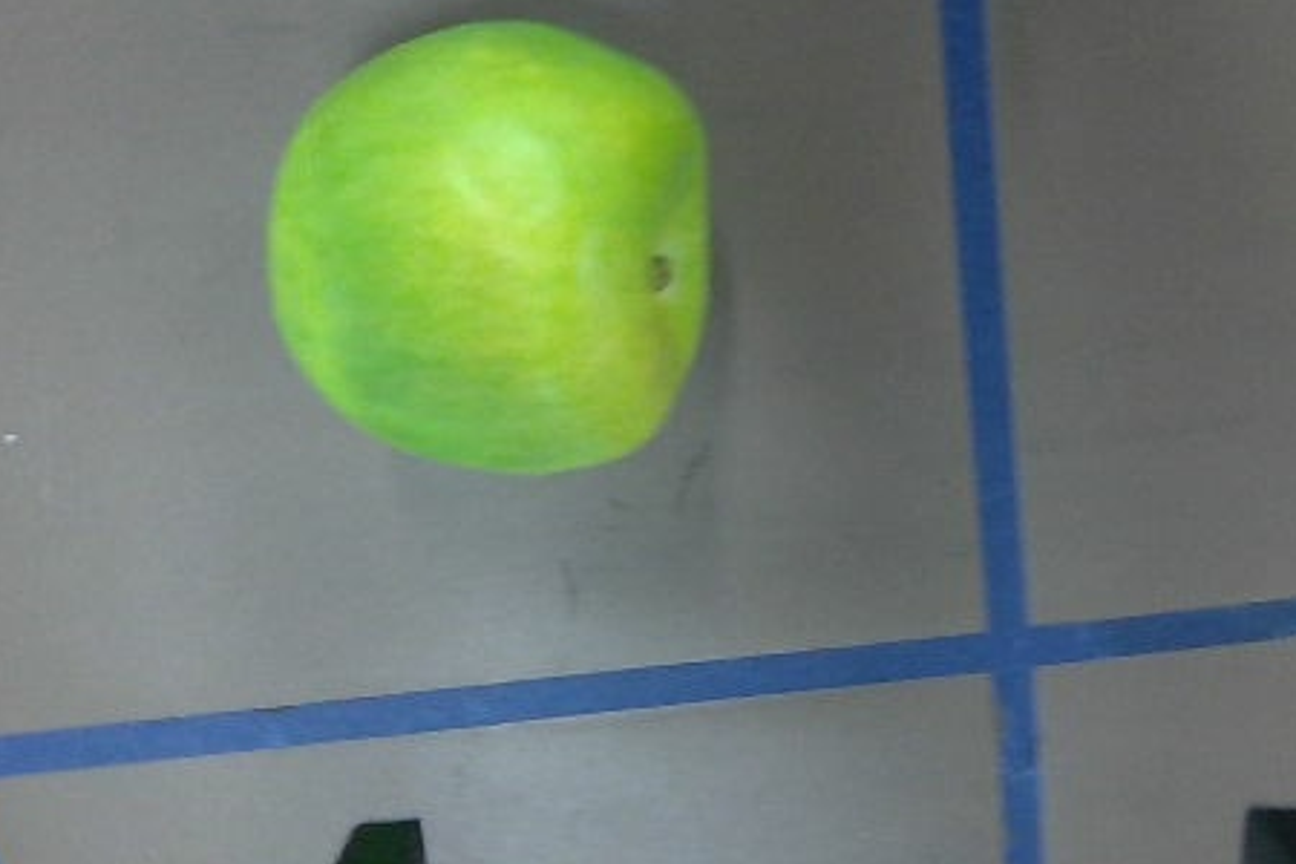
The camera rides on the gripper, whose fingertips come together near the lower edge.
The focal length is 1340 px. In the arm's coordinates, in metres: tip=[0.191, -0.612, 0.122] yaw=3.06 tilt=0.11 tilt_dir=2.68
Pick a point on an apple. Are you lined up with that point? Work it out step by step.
Apple: at (505, 272)
Going straight down, the gripper lands at: (719, 526)
Gap right in the image ≈ -0.040 m
Gap up in the image ≈ 0.064 m
Image right, in the arm's axes = (cos(yaw), sin(yaw)) = (cos(3.06), sin(3.06)) = (-0.997, 0.082)
Image up, in the arm's axes = (-sin(yaw), cos(yaw)) = (-0.082, -0.997)
Move = gap right × image right + gap up × image up = -0.040 × (-0.997, 0.082) + 0.064 × (-0.082, -0.997) = (0.035, -0.067) m
Target = tip + move = (0.191, -0.612) + (0.035, -0.067) = (0.226, -0.679) m
Length of the move = √(0.035² + (-0.067)²) = 0.076 m
Lined up (within 0.02 m)? 0.076 ≥ 0.02, so no
